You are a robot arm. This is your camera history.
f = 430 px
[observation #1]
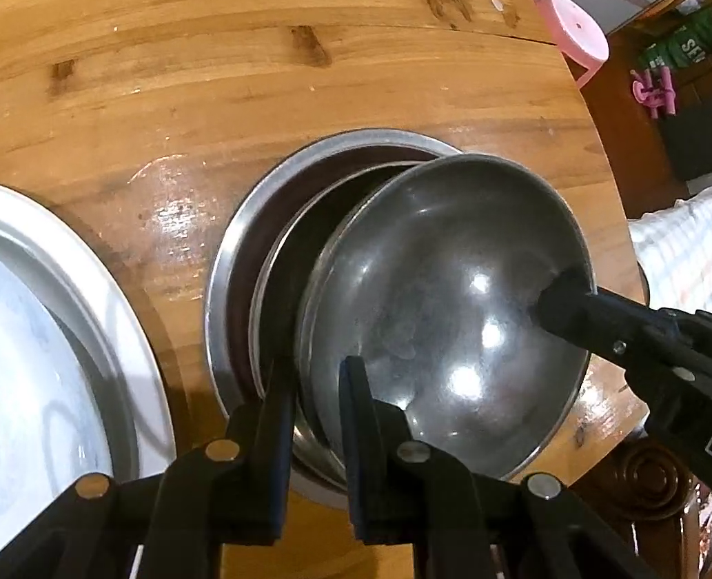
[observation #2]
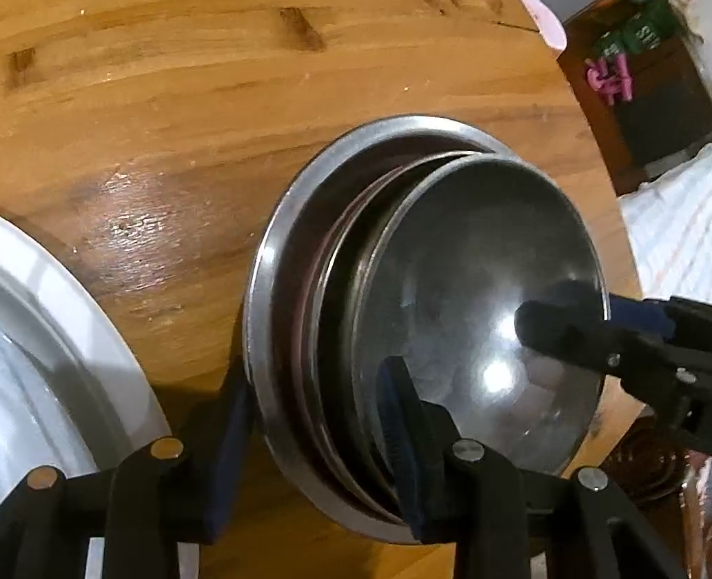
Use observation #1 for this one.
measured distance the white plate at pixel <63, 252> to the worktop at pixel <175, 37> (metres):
0.131
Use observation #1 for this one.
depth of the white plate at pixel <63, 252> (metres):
0.141
